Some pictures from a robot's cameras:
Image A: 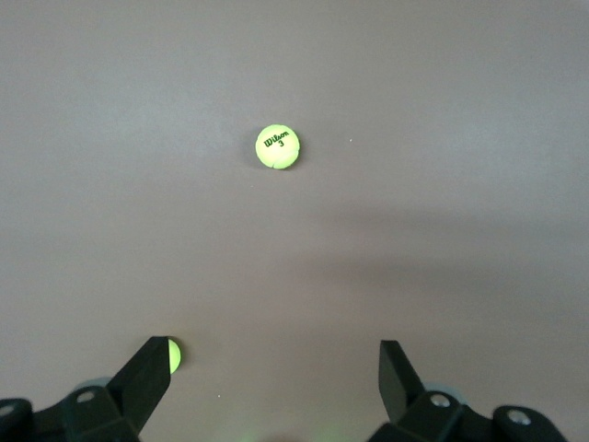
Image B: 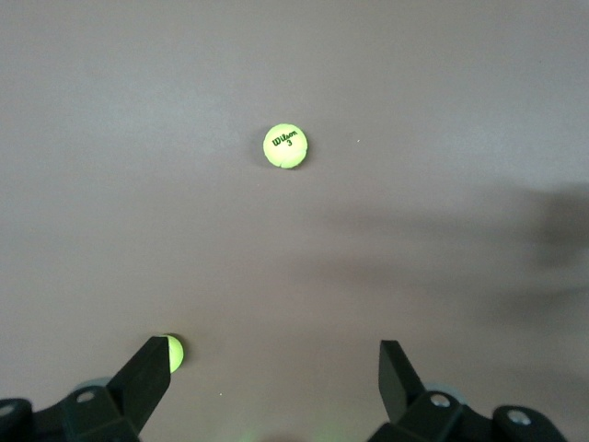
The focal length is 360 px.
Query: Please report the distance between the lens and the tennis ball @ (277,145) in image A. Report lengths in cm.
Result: 54.1
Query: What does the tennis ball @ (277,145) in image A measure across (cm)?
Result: 7.0
